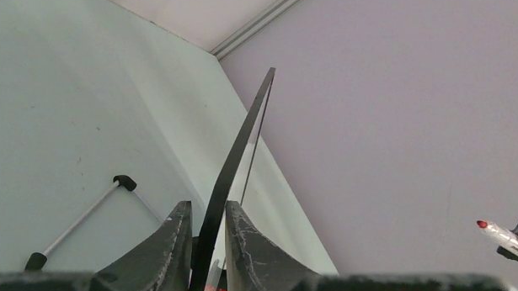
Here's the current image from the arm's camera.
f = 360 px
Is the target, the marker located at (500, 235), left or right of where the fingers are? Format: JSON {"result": "right"}
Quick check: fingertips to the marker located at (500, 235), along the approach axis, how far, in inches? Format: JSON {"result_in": 0.7}
